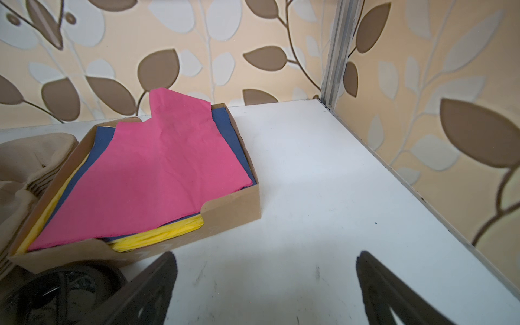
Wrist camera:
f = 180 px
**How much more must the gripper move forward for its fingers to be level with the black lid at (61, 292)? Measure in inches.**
Roughly 0.6 in.

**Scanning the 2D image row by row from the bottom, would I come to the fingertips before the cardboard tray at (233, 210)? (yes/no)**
Yes.

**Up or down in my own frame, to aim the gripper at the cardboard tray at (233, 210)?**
Down.

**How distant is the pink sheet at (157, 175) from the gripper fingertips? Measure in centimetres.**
Roughly 16.9 cm.

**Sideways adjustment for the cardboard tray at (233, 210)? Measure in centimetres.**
3.4 cm to the left.

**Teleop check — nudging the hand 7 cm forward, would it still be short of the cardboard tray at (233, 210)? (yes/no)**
Yes.

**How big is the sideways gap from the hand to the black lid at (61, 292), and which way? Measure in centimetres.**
15.0 cm to the left.

